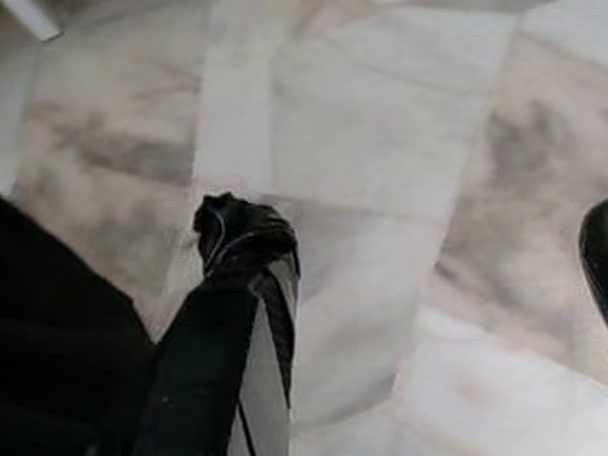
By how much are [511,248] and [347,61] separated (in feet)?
1.121

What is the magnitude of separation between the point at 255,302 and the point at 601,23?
33.75 inches

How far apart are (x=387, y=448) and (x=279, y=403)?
0.645m

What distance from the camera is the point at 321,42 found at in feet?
3.103

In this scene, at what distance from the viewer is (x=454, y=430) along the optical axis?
67.2cm

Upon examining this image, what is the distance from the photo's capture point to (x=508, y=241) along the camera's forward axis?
73.7cm

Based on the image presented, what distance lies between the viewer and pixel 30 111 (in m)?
1.099

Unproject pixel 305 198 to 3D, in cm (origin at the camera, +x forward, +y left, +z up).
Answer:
(85.1, -0.3, 3.5)

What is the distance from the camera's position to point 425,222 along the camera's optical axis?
783 millimetres

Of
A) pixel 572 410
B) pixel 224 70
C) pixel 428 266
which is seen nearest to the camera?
pixel 572 410

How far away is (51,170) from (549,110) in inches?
26.83

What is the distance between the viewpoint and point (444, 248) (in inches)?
29.97

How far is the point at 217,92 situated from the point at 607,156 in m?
0.515

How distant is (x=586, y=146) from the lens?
75.5 centimetres

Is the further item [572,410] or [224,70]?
[224,70]

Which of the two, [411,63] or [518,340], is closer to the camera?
[518,340]

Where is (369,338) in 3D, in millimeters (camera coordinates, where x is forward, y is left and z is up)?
(745, -71, -119)

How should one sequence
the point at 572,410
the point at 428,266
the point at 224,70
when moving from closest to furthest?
1. the point at 572,410
2. the point at 428,266
3. the point at 224,70

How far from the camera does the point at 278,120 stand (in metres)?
0.917

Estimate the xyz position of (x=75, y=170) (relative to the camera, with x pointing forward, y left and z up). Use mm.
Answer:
(1008, 316, 79)

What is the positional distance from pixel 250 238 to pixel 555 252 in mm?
670

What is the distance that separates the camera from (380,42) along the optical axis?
35.81 inches
